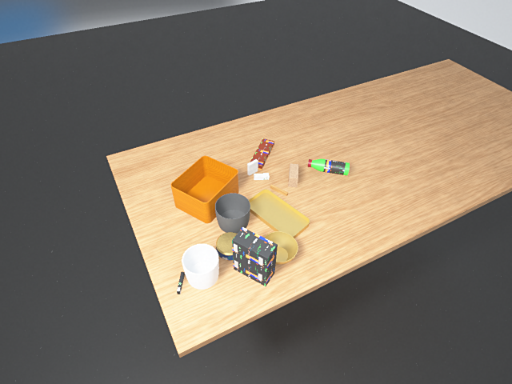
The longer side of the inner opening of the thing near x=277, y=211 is 20.6 cm.
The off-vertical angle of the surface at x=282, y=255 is 89°.
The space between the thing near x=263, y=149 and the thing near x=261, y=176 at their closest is 3.7 cm.
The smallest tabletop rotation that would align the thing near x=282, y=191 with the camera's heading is 57°.
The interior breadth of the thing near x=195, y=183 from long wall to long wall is 14.8 cm.
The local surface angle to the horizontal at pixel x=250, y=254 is 89°.
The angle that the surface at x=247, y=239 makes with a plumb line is 90°.
